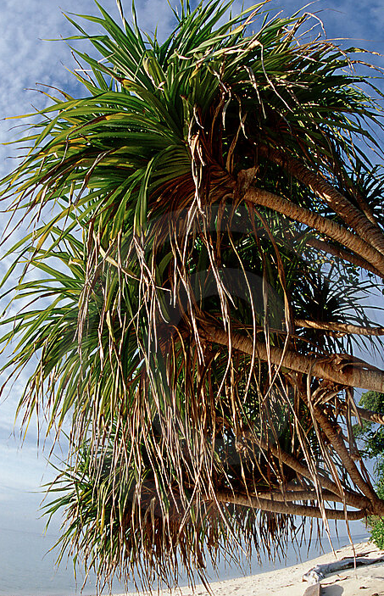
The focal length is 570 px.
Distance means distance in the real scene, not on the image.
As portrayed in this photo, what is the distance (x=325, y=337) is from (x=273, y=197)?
120cm

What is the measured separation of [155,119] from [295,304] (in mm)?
1505

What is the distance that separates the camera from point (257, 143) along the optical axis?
2.59 m

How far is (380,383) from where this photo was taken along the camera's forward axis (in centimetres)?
263

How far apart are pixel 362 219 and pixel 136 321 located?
3.77ft

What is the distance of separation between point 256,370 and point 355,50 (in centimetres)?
176

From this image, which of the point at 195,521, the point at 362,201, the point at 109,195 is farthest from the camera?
the point at 195,521

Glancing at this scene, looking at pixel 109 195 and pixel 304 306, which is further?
pixel 304 306

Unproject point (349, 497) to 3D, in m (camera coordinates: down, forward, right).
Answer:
(1.21, 3.30, 0.96)

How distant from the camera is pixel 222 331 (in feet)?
9.30

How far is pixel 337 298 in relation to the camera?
3.43 meters

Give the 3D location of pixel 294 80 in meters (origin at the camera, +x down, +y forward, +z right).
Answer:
(-0.95, 2.58, 0.45)

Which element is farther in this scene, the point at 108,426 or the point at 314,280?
the point at 314,280

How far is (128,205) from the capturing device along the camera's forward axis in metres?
2.44

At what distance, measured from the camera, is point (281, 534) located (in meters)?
4.13

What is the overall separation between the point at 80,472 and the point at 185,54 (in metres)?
3.14

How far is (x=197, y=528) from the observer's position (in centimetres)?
373

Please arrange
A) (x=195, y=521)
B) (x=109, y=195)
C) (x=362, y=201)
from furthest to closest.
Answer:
(x=195, y=521), (x=362, y=201), (x=109, y=195)

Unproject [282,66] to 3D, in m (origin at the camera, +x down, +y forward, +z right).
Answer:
(-1.05, 2.69, 0.42)

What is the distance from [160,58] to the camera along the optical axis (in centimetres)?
272

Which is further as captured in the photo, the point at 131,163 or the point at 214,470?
the point at 214,470

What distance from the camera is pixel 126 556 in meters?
4.19

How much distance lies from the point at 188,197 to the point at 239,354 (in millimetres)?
985
